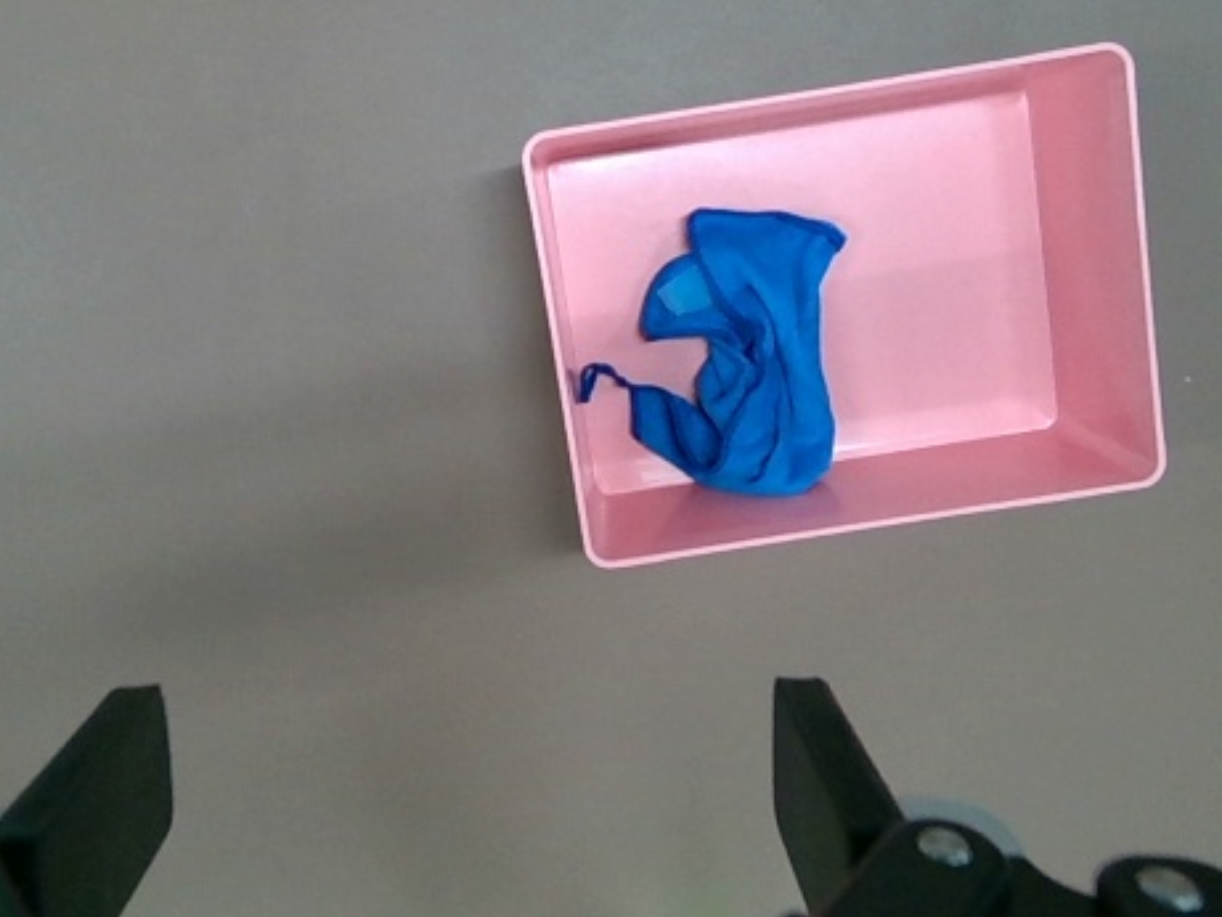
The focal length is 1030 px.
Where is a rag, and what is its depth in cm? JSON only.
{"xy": [746, 382], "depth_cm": 62.6}
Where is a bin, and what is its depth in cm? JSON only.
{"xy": [1090, 258], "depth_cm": 59.5}
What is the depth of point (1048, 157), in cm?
61.8
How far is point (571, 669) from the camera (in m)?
0.685
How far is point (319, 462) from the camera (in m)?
0.667
